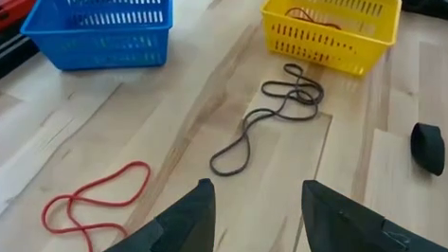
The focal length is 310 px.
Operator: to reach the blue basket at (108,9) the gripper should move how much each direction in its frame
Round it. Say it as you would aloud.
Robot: left seven inches; up three inches; forward thirteen inches
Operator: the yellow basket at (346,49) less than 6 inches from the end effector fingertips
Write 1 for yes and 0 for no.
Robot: 0
